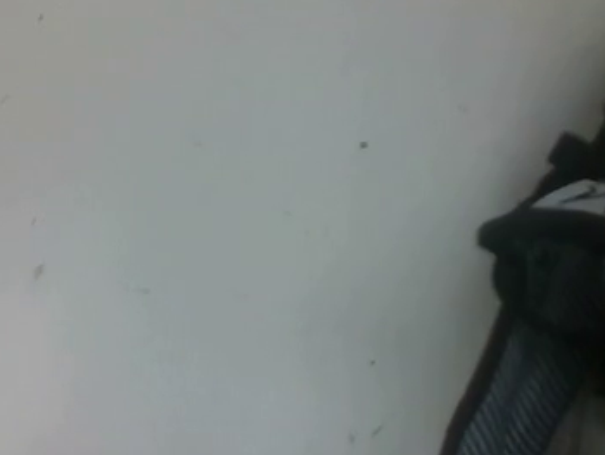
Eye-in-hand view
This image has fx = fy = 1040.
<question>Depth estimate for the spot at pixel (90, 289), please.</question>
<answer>20.3 in</answer>
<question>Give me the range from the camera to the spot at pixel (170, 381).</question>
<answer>18.5 in</answer>
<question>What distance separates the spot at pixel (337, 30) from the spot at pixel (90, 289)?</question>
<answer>6.9 in</answer>
